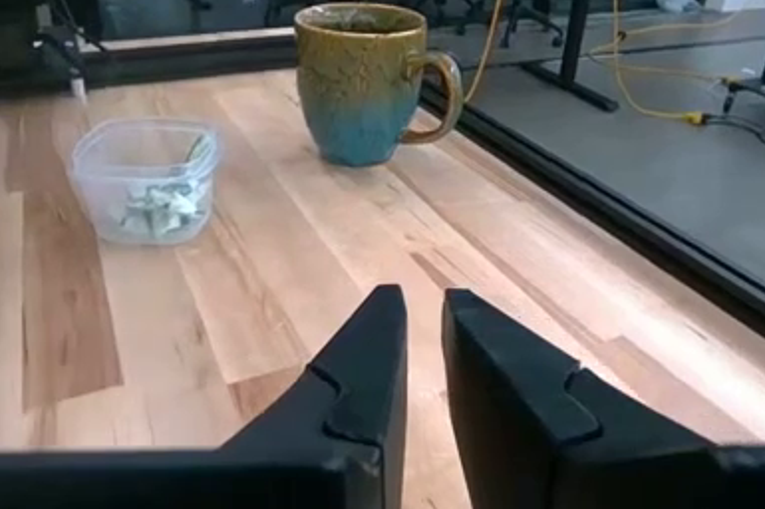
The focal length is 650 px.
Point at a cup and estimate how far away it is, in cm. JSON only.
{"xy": [366, 58], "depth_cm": 46.1}
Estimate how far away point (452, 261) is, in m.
0.417
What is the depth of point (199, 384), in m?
0.313
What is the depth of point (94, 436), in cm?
28.3
